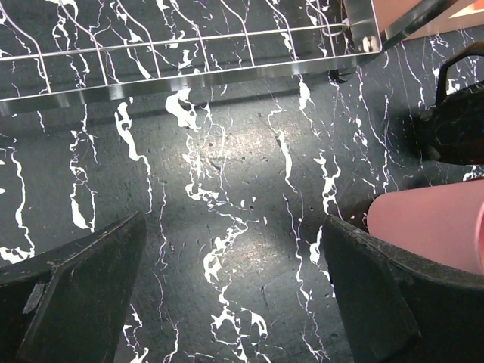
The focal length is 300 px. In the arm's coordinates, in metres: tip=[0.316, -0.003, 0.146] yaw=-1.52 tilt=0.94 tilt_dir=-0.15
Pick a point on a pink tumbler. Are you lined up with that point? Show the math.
Pink tumbler: pixel (434, 222)
Spot straight below the gripper: (198, 209)
Offset right in the picture ≈ 0.174 m
Offset up in the picture ≈ -0.007 m
Picture right, in the arm's axes = (cos(yaw), sin(yaw)) = (cos(-1.52), sin(-1.52)) = (0.051, -0.999)
Picture up, in the arm's axes = (-sin(yaw), cos(yaw)) = (0.999, 0.051)
Move = offset right × picture right + offset up × picture up = 0.174 × (0.051, -0.999) + (-0.007) × (0.999, 0.051) = (0.002, -0.174) m
Target = tip + move = (0.316, -0.003) + (0.002, -0.174) = (0.318, -0.177) m
Distance to move = √(0.002² + (-0.174)²) = 0.174 m
Lined up (within 0.02 m)? 0.174 ≥ 0.02, so no
